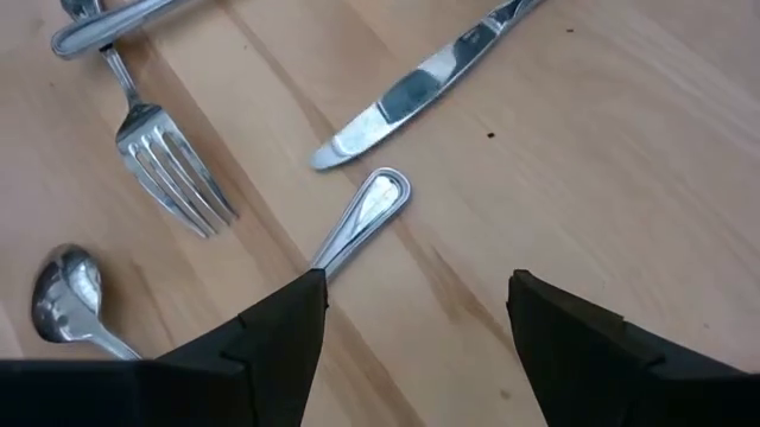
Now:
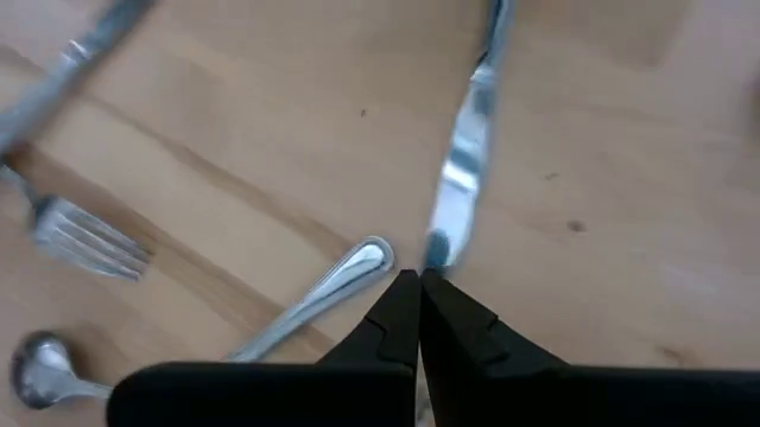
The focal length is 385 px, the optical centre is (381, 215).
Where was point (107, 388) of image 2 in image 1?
[124, 346]
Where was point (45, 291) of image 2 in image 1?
[103, 205]
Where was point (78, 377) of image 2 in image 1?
[101, 322]
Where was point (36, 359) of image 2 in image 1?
[67, 278]
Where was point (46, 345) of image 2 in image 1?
[82, 267]
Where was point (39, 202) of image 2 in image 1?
[139, 108]
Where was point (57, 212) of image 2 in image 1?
[154, 127]
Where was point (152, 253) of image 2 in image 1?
[236, 213]
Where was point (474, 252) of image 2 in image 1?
hidden
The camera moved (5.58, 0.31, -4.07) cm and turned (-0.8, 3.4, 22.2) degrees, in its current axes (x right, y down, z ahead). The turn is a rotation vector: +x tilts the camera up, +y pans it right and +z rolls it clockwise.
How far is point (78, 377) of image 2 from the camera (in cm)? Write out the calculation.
In image 1: (101, 322)
Lens distortion: small
Corrected for the turn = (101, 322) rotated by (0.8, -3.4, -22.2) degrees = (131, 426)
Shift in x = 131 − 78 = 53 px
Pixels from centre = 131 − 381 = -250 px
Depth = (focal length × move right − pixels from centre × move ahead) / shift = (385 × 5.58 − (-250) × (-4.07)) / 53 = (2148.3 − 1017.5) / 53 = 1130.8 / 53 = 21.3 cm
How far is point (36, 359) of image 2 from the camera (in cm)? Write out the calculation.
In image 1: (67, 278)
Lens distortion: small
Corrected for the turn = (67, 278) rotated by (0.8, -3.4, -22.2) degrees = (78, 399)
Shift in x = 78 − 36 = 42 px
Pixels from centre = 78 − 381 = -303 px
Depth = (focal length × move right − pixels from centre × move ahead) / shift = (385 × 5.58 − (-303) × (-4.07)) / 42 = (2148.3 − 1233.21) / 42 = 915.09 / 42 = 21.8 cm
